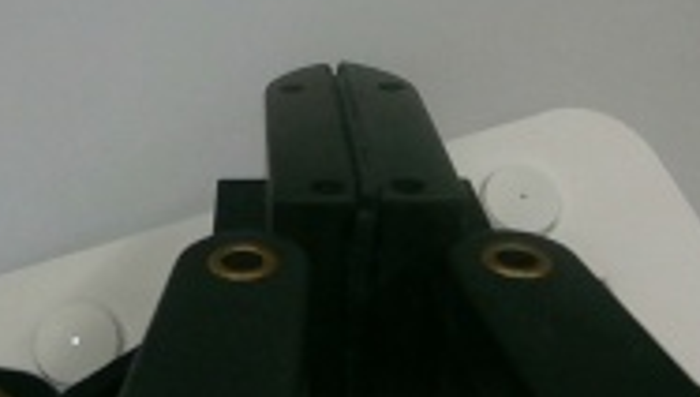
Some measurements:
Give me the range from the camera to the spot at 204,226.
0.145 m
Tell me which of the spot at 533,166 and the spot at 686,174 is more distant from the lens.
the spot at 686,174
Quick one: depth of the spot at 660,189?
0.158 m
